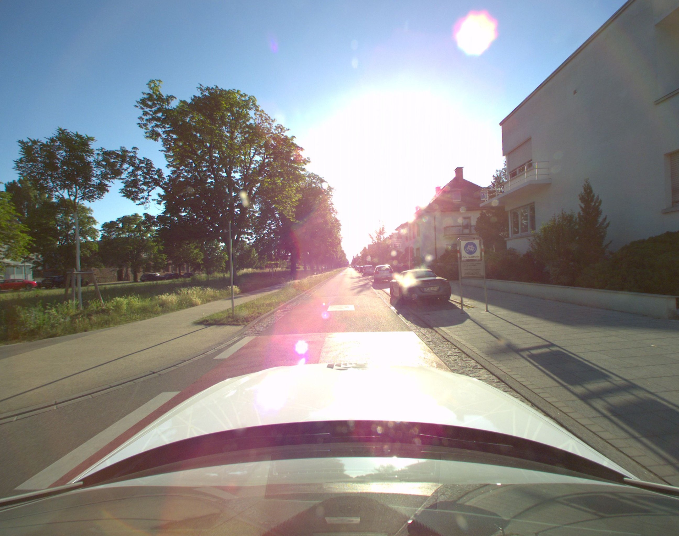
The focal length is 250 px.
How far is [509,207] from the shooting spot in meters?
14.8

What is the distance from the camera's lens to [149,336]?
6.02 m

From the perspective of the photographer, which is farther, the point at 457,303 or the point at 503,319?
the point at 457,303

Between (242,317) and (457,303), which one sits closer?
(242,317)

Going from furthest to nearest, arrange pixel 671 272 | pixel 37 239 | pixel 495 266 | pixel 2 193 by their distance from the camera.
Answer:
pixel 37 239 → pixel 2 193 → pixel 495 266 → pixel 671 272

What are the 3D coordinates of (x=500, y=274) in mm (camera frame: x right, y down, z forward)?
(8298, 440, 13529)

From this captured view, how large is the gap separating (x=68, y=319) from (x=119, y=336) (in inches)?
80.3

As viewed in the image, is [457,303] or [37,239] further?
[37,239]

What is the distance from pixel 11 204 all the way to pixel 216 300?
28.0 meters

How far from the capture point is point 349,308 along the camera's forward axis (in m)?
9.24

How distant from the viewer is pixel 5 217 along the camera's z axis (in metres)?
22.1

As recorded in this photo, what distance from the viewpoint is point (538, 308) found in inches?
279

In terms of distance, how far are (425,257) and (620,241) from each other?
23.3 meters

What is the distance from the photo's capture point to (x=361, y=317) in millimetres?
7598

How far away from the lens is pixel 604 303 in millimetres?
6564

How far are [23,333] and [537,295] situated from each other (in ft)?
48.5

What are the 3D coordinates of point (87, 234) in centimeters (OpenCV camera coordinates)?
(-3070, -379, 3037)

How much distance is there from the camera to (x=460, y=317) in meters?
6.92

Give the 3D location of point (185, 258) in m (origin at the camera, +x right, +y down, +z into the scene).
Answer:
(-30.71, -1.56, 49.04)

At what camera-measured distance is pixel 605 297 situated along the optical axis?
258 inches

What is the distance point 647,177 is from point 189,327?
14429 millimetres

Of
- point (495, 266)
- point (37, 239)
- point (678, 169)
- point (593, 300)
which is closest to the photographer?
point (593, 300)

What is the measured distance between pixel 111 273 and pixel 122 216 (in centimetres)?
1755
